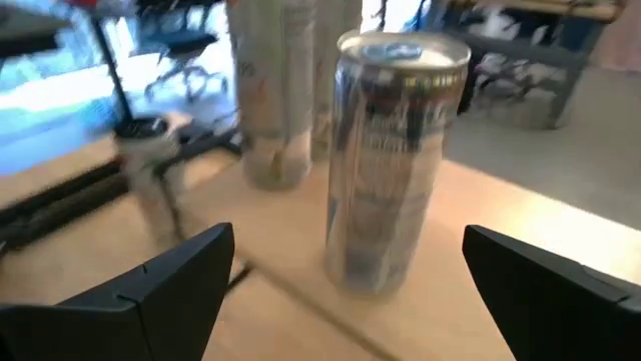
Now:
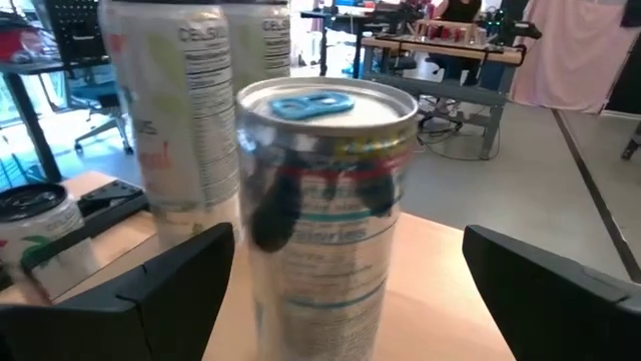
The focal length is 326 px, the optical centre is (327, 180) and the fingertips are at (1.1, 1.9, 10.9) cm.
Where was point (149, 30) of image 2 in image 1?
out of view
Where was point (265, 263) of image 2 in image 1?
[345, 166]
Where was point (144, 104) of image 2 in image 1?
[247, 49]
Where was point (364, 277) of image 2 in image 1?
[416, 184]
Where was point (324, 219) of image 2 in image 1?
[394, 136]
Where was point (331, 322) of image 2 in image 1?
[388, 216]
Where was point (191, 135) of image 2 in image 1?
[282, 77]
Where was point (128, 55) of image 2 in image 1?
[239, 6]
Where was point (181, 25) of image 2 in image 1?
out of view
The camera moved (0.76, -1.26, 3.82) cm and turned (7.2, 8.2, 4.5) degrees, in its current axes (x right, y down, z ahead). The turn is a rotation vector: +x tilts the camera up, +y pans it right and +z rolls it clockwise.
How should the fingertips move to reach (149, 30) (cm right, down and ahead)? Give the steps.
Match in image 1: out of view, so can't triangulate
Depth ≈ 13.8 cm
Right of the camera = (x - centre x) × depth / focal length = (149 - 327) × 13.8 / 326 = -7.5 cm
Down from the camera = (y - centre y) × depth / focal length = (30 - 180) × 13.8 / 326 = -6.3 cm
From the fingertips = (right, down, depth) - fingertips = (-7.5, -6.3, 13.8) - (1.1, 1.9, 10.9) = (-8.6, -8.2, 2.9) cm
Would closing now pinch that exact spot? no
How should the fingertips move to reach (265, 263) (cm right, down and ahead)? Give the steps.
Match in image 1: (345, 166)
Lens distortion: small
Without the rotation = (345, 166) rotated by (-7.2, -8.2, -4.5) degrees = (299, 208)
Shift in y = 208 - 263 = -55 px
Pixels from centre = 208 - 180 = 28 px
Depth = (focal length × move down - pixels from centre × move ahead) / shift = (326 × (-1.26) - 28 × 3.82) / (-55) = (-410.76 - 106.96) / (-55) = -517.72 / (-55) = 9.4 cm
Right of the camera = (x - centre x) × depth / focal length = (265 - 327) × 9.4 / 326 = -1.8 cm
Down from the camera = (y - centre y) × depth / focal length = (263 - 180) × 9.4 / 326 = 2.4 cm
From the fingertips = (right, down, depth) - fingertips = (-1.8, 2.4, 9.4) - (1.1, 1.9, 10.9) = (-2.9, 0.5, -1.5) cm
Would closing now pinch that exact spot? maybe
